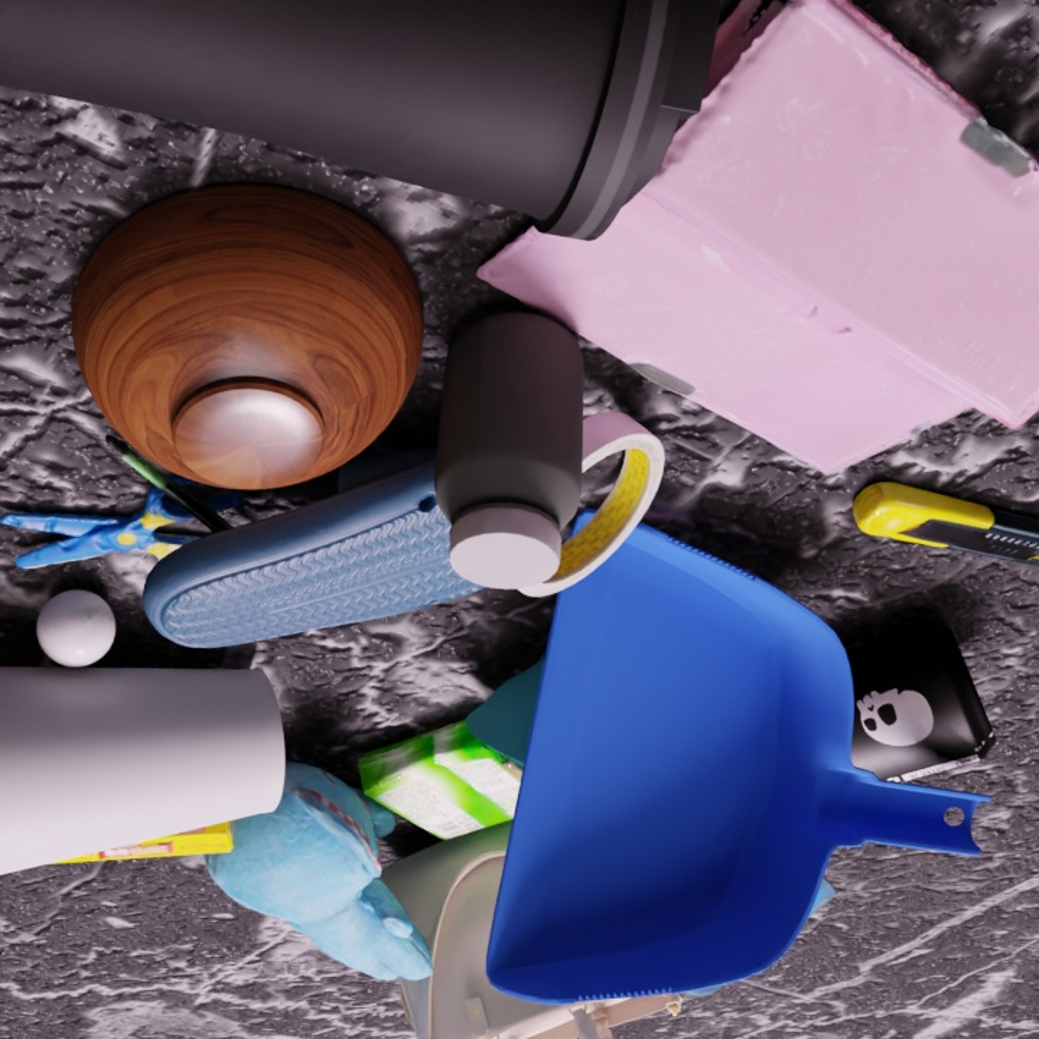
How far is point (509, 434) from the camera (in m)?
0.514
